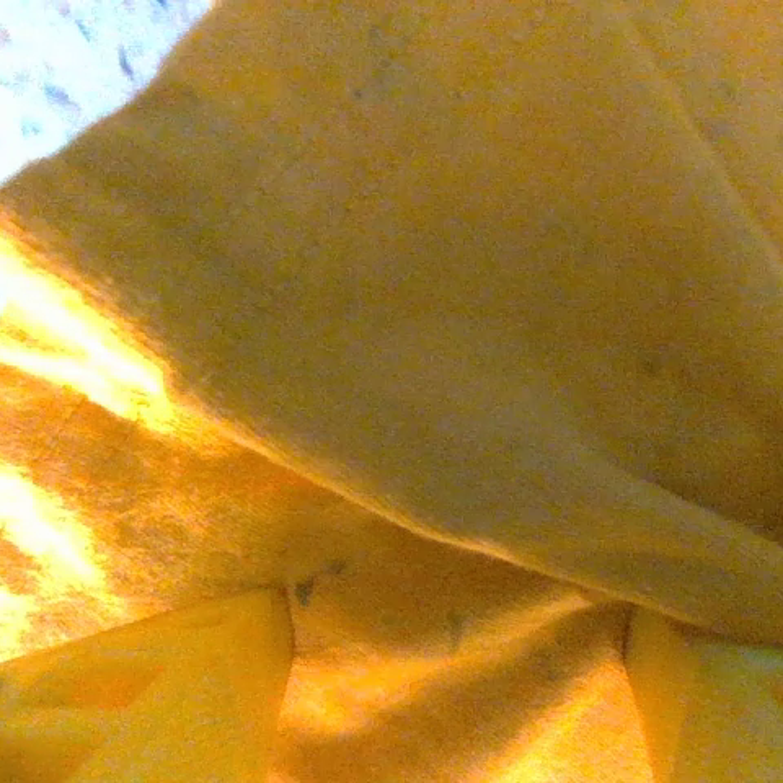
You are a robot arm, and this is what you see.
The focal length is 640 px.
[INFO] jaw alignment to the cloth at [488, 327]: 0 cm right; 4 cm up.
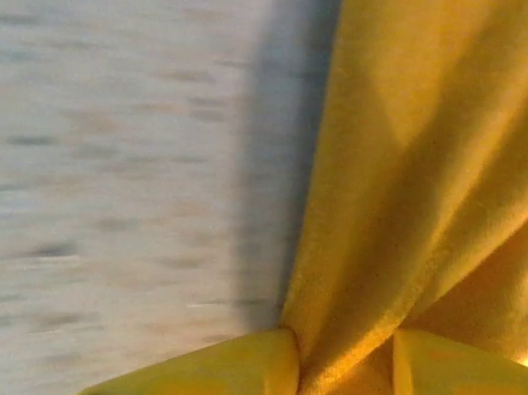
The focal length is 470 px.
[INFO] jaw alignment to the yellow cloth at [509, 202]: 3 cm right; 3 cm up.
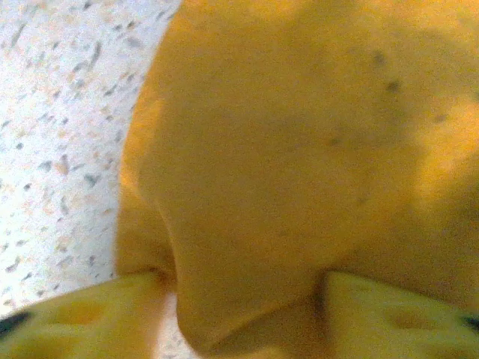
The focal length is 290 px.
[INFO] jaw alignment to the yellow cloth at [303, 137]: 2 cm right; 5 cm up.
